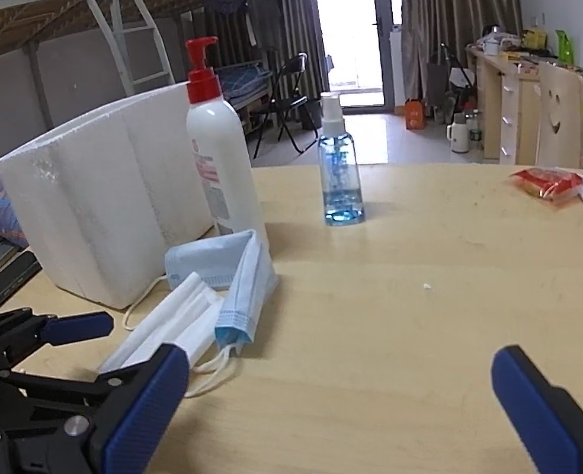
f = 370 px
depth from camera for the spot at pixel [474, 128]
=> 2.28 m
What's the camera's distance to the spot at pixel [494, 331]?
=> 0.20 m
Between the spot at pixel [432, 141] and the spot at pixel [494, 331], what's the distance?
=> 2.74 m
